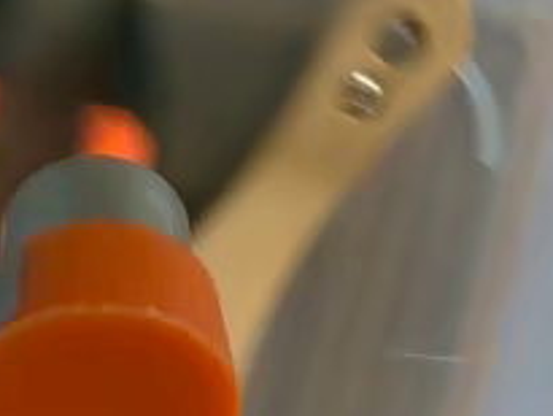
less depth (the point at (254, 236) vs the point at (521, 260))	the point at (254, 236)
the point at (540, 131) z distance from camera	0.22 m
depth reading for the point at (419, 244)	0.22 m
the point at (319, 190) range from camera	0.19 m
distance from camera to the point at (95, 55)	0.20 m
